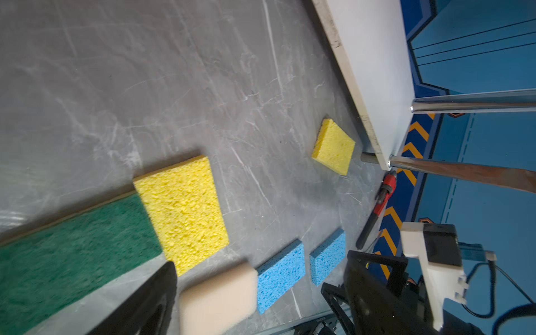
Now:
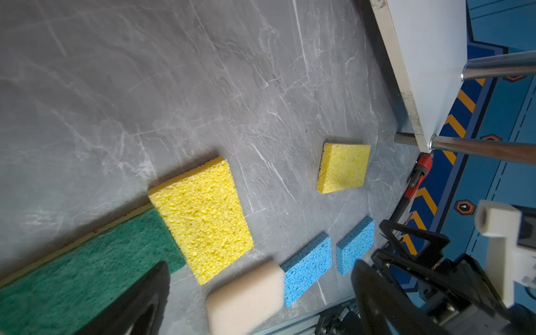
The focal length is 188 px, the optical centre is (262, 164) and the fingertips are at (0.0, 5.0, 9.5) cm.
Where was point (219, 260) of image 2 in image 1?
[194, 254]
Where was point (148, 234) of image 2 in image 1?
[129, 218]
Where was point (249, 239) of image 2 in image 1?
[224, 236]
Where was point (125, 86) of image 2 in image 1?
[123, 86]
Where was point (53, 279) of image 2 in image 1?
[32, 252]
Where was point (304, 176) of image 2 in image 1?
[279, 182]
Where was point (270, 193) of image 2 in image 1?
[247, 194]
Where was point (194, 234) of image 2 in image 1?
[172, 224]
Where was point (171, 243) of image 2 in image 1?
[149, 229]
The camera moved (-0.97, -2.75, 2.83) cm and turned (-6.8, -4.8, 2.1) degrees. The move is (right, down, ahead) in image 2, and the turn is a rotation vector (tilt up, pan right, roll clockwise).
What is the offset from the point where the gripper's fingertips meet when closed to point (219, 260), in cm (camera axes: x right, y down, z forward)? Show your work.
In image 1: (194, 254)
Lens distortion: small
Without the rotation = (194, 254) rotated by (6.8, 4.8, -2.1) degrees = (217, 228)
Parallax in y = 228 - 260 = -32 px
Pixels from centre = 228 - 164 = 64 px
Depth = (focal length × move down - pixels from centre × move ahead) / parallax = (188 × (-2.75) - 64 × 2.83) / (-32) = (-517 - 181.12) / (-32) = -698.12 / (-32) = 21.8 cm
Right of the camera ≈ -5.0 cm
Down from the camera ≈ 10.4 cm
From the fingertips = (right, down, depth) - fingertips = (-5.0, 10.4, 21.8) - (0.0, 5.0, 9.5) = (-5.0, 5.4, 12.3) cm
Is that point where the fingertips would close? no
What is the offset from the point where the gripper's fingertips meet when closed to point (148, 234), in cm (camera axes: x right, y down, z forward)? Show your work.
In image 1: (129, 218)
Lens distortion: small
Without the rotation = (129, 218) rotated by (6.8, 4.8, -2.1) degrees = (156, 197)
Parallax in y = 197 - 234 = -37 px
Pixels from centre = 197 - 164 = 33 px
Depth = (focal length × move down - pixels from centre × move ahead) / parallax = (188 × (-2.75) - 33 × 2.83) / (-37) = (-517 - 93.39) / (-37) = -610.39 / (-37) = 16.5 cm
Right of the camera ≈ -10.0 cm
Down from the camera ≈ 5.8 cm
From the fingertips = (right, down, depth) - fingertips = (-10.0, 5.8, 16.5) - (0.0, 5.0, 9.5) = (-10.0, 0.8, 7.0) cm
Is that point where the fingertips would close? no
